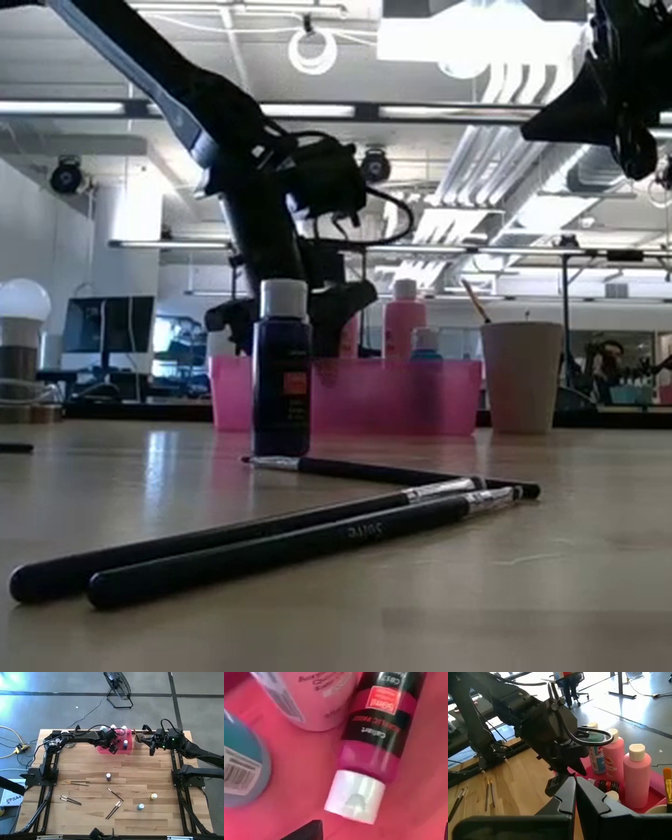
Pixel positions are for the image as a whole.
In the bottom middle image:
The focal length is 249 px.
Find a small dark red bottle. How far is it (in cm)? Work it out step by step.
Position in the image: (378, 722)
Endpoints: (346, 726), (404, 743)
Size in the image = √((404 − 346)² + (743 − 726)²) = 60 px
Real size ≈ 3.0 cm
Distance = focal length × real size ÷ size in the image = 249 × 3.0 ÷ 60 = 12.4 cm
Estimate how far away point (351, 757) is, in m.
0.118
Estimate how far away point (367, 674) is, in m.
0.123
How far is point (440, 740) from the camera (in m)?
0.151
